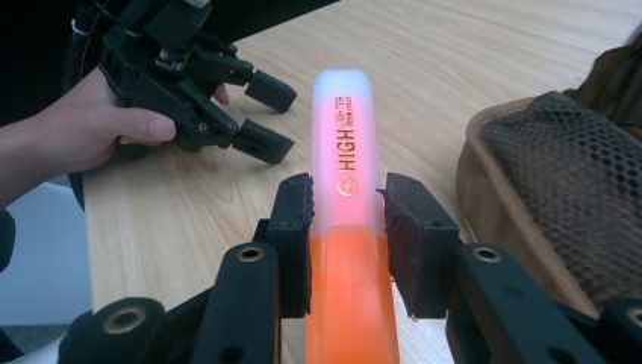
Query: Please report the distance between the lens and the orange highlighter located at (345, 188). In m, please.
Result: 0.092
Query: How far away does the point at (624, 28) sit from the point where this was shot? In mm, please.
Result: 309
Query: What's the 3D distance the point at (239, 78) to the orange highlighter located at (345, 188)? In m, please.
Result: 0.220
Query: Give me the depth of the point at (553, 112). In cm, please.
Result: 16.6
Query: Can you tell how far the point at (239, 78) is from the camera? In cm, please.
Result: 27.8
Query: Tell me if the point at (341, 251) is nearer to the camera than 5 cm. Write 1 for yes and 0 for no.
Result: 0
